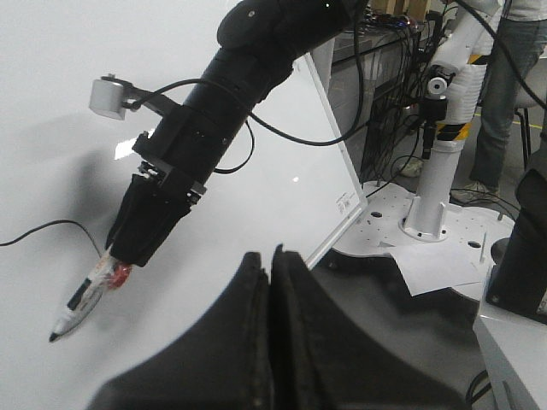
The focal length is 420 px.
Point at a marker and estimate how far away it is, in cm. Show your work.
Position in the image: (111, 272)
Edges: (64, 334), (119, 261)
Size in pixels = sqrt((119 - 64)^2 + (334 - 261)^2) = 91 px
Real size: about 8.1 cm
Depth = focal length * real size / size in pixels = 420 * 8.1 / 91 = 37.4 cm
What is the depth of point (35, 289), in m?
0.361
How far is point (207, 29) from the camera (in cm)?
59.1
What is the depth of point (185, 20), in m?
0.560
